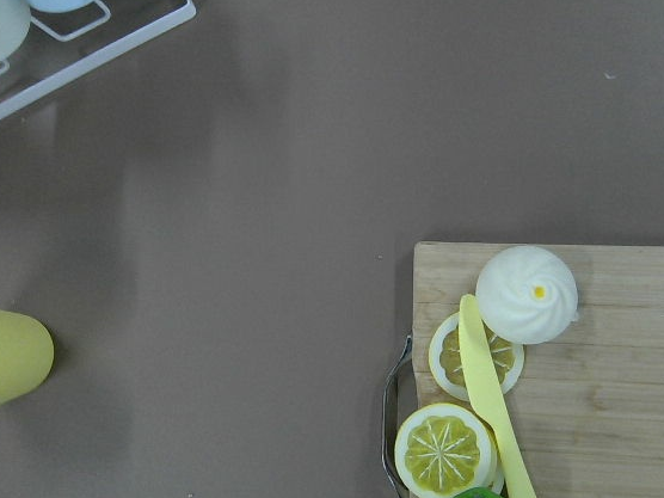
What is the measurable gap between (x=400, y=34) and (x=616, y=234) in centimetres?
20.3

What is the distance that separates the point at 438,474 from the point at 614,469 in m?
0.108

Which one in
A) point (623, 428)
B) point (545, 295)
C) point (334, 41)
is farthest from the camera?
point (334, 41)

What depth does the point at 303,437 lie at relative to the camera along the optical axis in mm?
368

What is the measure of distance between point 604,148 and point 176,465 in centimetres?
35.9

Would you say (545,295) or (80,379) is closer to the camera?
(545,295)

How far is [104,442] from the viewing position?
0.383 metres

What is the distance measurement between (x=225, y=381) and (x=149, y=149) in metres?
0.175

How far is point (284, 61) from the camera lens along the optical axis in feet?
1.328

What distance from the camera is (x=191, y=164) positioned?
1.320ft

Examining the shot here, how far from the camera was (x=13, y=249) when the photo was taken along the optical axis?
1.344ft

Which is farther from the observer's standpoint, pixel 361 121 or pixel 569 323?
pixel 361 121

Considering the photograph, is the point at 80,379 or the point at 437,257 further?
the point at 80,379

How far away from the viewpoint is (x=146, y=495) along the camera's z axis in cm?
37.5

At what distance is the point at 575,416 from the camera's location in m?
0.337

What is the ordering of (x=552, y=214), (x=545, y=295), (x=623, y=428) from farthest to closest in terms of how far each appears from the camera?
(x=552, y=214) > (x=623, y=428) > (x=545, y=295)

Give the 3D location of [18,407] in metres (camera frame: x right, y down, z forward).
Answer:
(-0.220, 0.112, 0.394)

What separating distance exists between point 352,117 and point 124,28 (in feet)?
0.614

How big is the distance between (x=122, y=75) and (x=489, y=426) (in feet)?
1.166

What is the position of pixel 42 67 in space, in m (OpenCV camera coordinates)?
(-0.219, -0.137, 0.426)

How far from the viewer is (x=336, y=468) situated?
363 millimetres

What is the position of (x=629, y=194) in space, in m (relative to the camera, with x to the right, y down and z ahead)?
(0.198, -0.037, 0.364)

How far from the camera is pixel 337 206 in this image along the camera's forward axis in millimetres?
386
